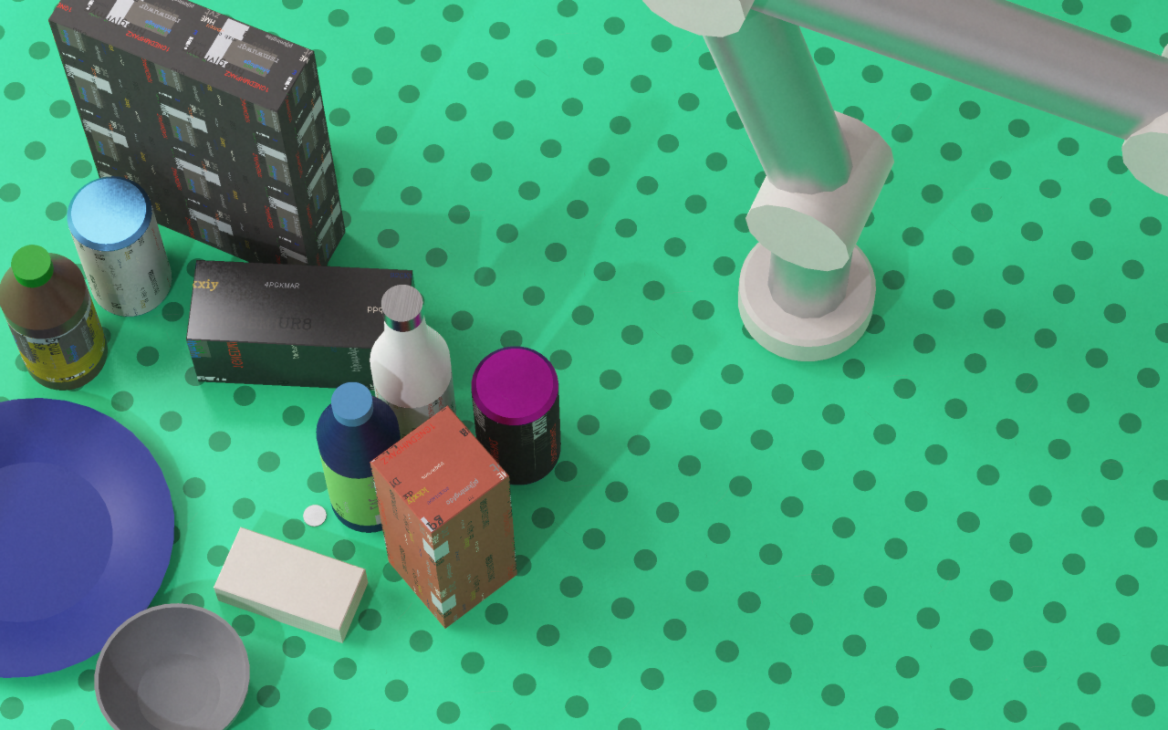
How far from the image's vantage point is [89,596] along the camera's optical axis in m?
2.245

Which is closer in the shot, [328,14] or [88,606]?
[88,606]

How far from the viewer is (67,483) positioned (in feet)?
7.505

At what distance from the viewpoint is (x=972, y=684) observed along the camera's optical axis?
2.214m

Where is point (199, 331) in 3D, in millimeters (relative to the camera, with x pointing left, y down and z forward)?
(299, -26, 2261)

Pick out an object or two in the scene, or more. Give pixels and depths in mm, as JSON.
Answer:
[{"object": "box", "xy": [286, 322], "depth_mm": 2264}, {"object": "bottle", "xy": [411, 361], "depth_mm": 2146}]

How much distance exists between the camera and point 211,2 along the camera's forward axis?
2.484m

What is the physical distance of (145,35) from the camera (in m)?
2.139

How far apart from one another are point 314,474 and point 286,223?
199 millimetres

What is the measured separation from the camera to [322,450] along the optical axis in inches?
85.22

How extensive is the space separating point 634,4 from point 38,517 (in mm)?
666

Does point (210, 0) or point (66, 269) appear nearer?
point (66, 269)

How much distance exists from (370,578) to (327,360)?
0.174 metres

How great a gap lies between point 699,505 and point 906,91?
416 mm

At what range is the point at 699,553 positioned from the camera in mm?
2262

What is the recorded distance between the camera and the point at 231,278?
7.484 ft

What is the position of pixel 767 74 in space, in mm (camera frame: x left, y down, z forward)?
(-128, -202, 2026)

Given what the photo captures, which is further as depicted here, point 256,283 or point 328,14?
point 328,14
